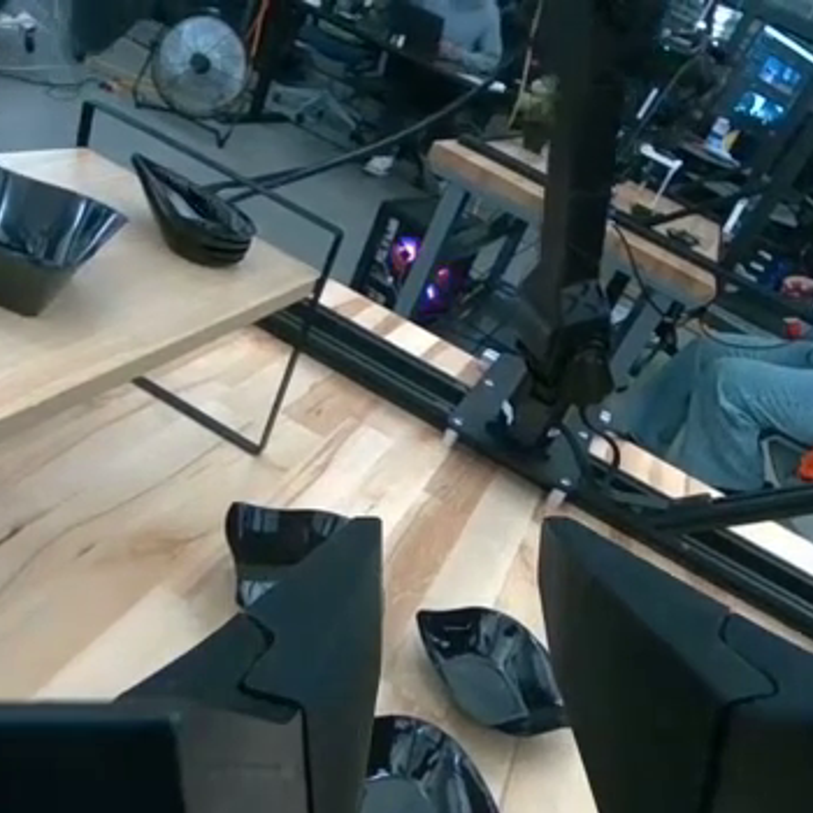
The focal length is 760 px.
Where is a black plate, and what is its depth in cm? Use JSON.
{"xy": [488, 653], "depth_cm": 44.3}
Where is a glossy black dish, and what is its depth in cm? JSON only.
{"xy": [3, 263], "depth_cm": 30.6}
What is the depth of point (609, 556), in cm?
9.1
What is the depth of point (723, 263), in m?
1.888
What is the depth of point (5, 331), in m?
0.314
